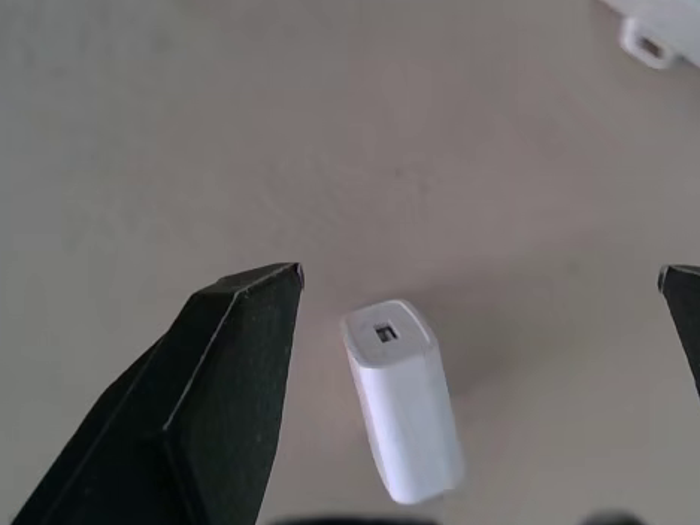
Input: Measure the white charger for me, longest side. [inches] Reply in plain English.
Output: 2.4 inches.
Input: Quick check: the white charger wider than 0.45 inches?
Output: yes
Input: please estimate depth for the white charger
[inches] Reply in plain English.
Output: Somewhere near 6.5 inches.
